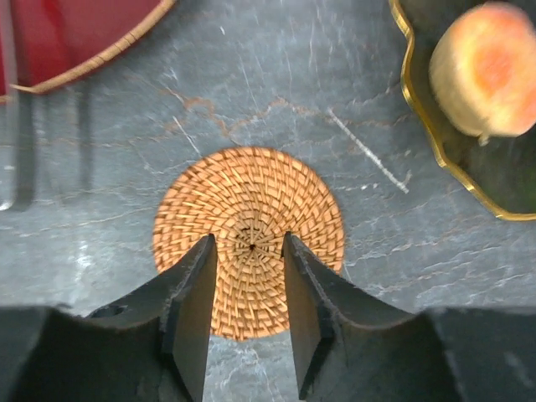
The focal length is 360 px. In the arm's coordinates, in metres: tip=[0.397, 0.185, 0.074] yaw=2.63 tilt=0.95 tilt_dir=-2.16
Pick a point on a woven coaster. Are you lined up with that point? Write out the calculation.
Woven coaster: at (248, 209)
Spot straight below the gripper: (239, 238)
Error right in the picture ~ 0.005 m
Error up in the picture ~ 0.016 m
Picture right, in the arm's axes = (cos(yaw), sin(yaw)) = (cos(2.63), sin(2.63)) = (-0.872, 0.490)
Picture up, in the arm's axes = (-sin(yaw), cos(yaw)) = (-0.490, -0.872)
Move = error right * picture right + error up * picture up = 0.005 * (-0.872, 0.490) + 0.016 * (-0.490, -0.872) = (-0.012, -0.012) m
Target = tip + move = (0.397, 0.185) + (-0.012, -0.012) = (0.385, 0.173) m
Distance to move = sqrt((-0.012)**2 + (-0.012)**2) = 0.017 m
Lined up (within 0.02 m)? 0.017 < 0.02, so yes
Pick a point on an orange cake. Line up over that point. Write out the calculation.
Orange cake: at (491, 69)
Spot straight below the gripper: (239, 238)
Error right in the picture ~ 0.114 m
Error up in the picture ~ 0.081 m
Picture right, in the arm's axes = (cos(yaw), sin(yaw)) = (cos(2.63), sin(2.63)) = (-0.872, 0.490)
Picture up, in the arm's axes = (-sin(yaw), cos(yaw)) = (-0.490, -0.872)
Move = error right * picture right + error up * picture up = 0.114 * (-0.872, 0.490) + 0.081 * (-0.490, -0.872) = (-0.139, -0.015) m
Target = tip + move = (0.397, 0.185) + (-0.139, -0.015) = (0.258, 0.170) m
Distance to move = sqrt((-0.139)**2 + (-0.015)**2) = 0.140 m
Lined up already (within 0.02 m)? 0.140 >= 0.02, so no
